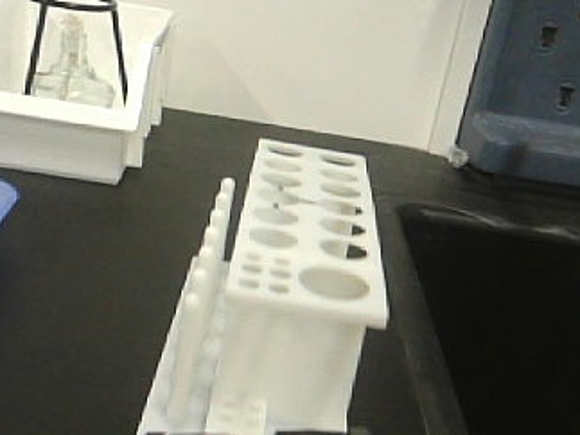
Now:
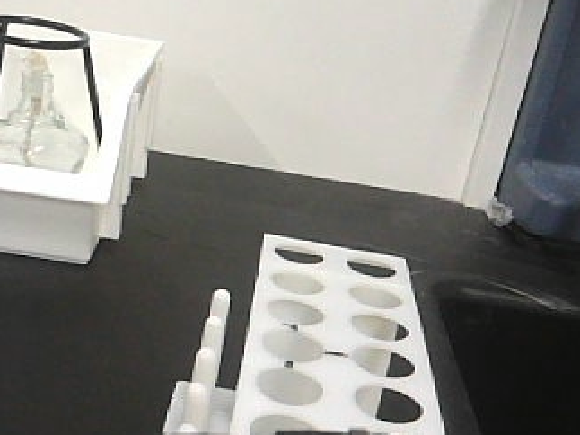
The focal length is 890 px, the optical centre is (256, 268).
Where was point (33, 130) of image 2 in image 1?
[70, 79]
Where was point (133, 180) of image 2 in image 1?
[151, 125]
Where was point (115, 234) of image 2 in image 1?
[138, 163]
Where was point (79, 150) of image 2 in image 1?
[108, 96]
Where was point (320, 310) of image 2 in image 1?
[299, 180]
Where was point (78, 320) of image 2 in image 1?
[114, 220]
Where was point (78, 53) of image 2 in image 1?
[107, 15]
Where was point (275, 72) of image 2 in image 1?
[269, 39]
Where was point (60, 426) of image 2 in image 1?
[107, 282]
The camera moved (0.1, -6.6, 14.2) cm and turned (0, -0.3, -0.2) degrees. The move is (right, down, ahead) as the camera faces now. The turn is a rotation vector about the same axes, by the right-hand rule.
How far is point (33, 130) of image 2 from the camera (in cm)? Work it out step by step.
Same point in image 1: (70, 79)
Lens distortion: small
Corrected for the turn = (70, 79) rotated by (0, 0.3, 0.2) degrees = (76, 79)
Shift in y = 79 − 130 = -51 px
Pixels from centre = 79 − 268 = -189 px
Depth = (focal length × move down − pixels from centre × move ahead) / shift = (890 × (-6.6) − (-189) × 14.2) / (-51) = (-5874 − (-2683.8)) / (-51) = -3190.2 / (-51) = 62.6 cm
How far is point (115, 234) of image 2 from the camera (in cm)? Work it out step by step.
Same point in image 1: (138, 163)
Lens distortion: small
Corrected for the turn = (138, 163) rotated by (0, 0.3, 0.2) degrees = (143, 163)
Shift in y = 163 − 234 = -71 px
Pixels from centre = 163 − 268 = -105 px
Depth = (focal length × move down − pixels from centre × move ahead) / shift = (890 × (-6.6) − (-105) × 14.2) / (-71) = (-5874 − (-1491)) / (-71) = -4383 / (-71) = 61.7 cm
